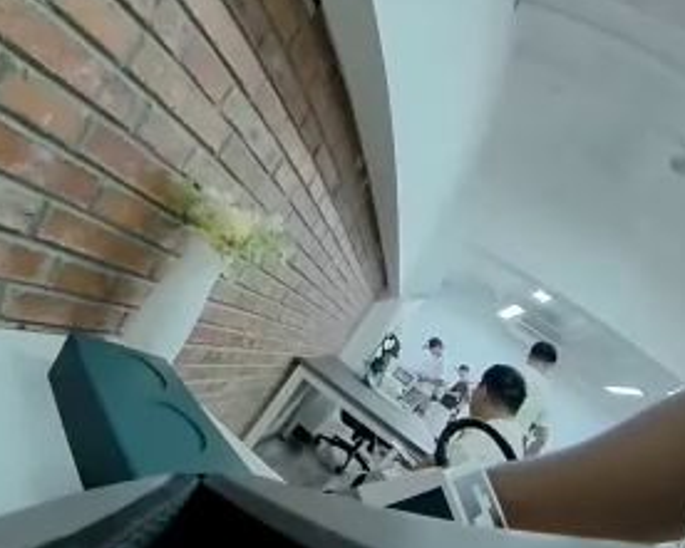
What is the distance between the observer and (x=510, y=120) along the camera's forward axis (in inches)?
129.10

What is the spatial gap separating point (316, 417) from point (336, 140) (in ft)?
8.924

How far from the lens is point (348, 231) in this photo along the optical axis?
150.0 cm

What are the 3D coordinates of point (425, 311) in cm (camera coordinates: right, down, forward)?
(110.6, 48.2, 524.2)

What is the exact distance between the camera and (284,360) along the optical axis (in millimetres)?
1689

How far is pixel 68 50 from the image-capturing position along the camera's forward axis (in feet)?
0.934

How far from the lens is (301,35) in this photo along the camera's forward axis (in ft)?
2.096

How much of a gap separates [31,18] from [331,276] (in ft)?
4.660

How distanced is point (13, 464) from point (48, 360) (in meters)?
0.206

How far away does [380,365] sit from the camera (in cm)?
307.4

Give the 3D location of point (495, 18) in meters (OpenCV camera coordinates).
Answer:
(0.687, -1.010, 1.452)

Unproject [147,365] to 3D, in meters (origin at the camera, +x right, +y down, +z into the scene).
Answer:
(-0.232, 0.115, 0.407)

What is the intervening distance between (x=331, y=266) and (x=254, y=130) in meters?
0.919

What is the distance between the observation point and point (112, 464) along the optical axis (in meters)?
0.235

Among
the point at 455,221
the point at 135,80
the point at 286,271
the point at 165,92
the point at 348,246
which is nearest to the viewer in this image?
the point at 135,80

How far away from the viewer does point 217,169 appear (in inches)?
24.06

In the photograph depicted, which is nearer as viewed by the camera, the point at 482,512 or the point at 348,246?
the point at 482,512

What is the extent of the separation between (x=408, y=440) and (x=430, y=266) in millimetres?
1861

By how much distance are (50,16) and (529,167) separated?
3616 mm

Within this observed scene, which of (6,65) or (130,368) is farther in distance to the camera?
(130,368)

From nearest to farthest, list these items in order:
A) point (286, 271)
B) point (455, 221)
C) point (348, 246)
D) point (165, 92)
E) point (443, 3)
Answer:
point (165, 92) → point (443, 3) → point (286, 271) → point (348, 246) → point (455, 221)

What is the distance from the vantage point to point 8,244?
309mm

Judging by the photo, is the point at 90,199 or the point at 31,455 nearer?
the point at 31,455
